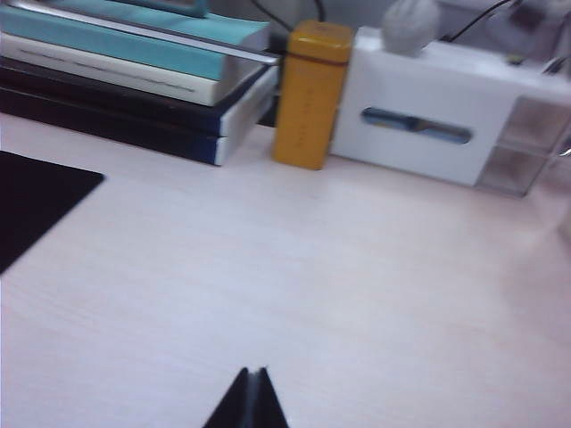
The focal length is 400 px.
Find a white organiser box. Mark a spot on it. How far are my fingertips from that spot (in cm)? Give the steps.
Where the fingertips would meet: pixel (252, 370), depth ≈ 9.6 cm
White organiser box: pixel (457, 115), depth ≈ 42.7 cm
Forward = object depth - fingertip depth = 42.7 - 9.6 = 33.1 cm
Right of the fingertips ≈ 18.3 cm
Down from the fingertips ≈ -13.9 cm
Straight-line distance = sqrt(forward^2 + right^2 + down^2) = sqrt(33.1^2 + 18.3^2 + (-13.9)^2) = 40.3 cm
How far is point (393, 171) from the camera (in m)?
0.473
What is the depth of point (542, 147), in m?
0.431
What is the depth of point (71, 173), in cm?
36.9
